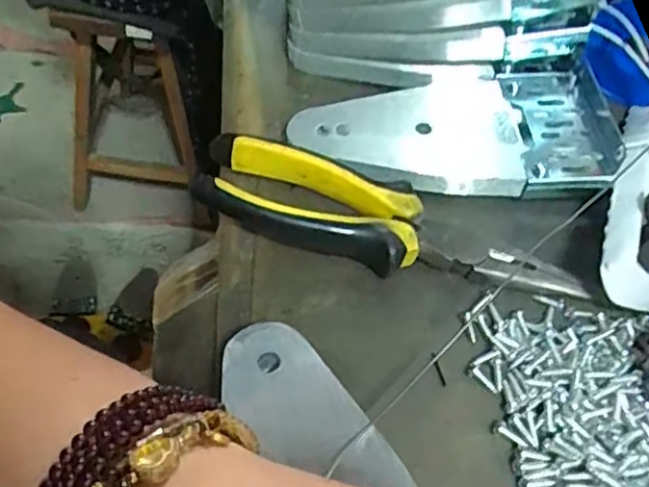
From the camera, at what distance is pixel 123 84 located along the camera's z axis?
46.98 inches

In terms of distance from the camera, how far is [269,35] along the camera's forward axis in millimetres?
397

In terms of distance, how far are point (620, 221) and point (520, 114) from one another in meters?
0.084

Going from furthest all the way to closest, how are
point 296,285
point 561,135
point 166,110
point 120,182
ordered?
1. point 166,110
2. point 120,182
3. point 561,135
4. point 296,285

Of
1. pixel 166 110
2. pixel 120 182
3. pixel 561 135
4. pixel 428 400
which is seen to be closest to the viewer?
pixel 428 400

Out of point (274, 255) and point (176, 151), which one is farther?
point (176, 151)

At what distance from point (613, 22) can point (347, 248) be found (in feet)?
0.685

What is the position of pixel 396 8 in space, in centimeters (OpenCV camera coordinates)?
(3.8, -12.6, 33.9)

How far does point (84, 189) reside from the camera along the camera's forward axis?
1.185 meters

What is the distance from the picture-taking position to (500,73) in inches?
14.05

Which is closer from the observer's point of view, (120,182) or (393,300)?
(393,300)

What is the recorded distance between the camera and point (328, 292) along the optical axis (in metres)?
0.280

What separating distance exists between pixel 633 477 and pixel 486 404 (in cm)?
5.7

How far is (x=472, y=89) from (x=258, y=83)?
0.126 meters

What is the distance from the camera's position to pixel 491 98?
1.133 feet

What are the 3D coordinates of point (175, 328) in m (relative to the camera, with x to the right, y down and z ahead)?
(-0.068, 0.039, 0.292)

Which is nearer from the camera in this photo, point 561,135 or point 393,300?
point 393,300

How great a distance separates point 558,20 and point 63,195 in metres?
1.053

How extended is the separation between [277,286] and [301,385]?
2.04 inches

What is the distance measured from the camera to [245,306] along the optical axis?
27.2 cm

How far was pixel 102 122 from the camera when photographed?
1.333 m

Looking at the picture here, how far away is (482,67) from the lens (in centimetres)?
35.6

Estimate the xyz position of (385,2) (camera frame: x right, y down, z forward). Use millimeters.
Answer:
(33, -128, 338)
